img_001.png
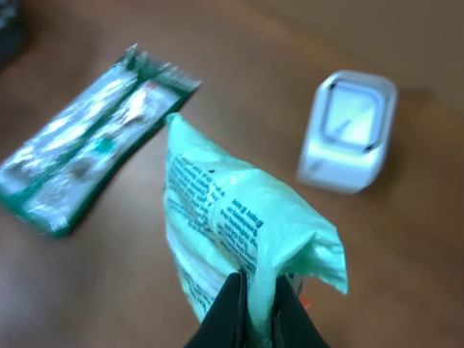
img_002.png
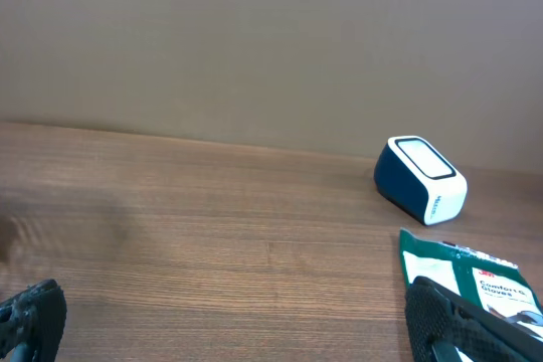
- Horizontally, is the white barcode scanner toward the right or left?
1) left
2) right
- 2
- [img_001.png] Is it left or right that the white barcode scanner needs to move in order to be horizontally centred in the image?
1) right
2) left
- 2
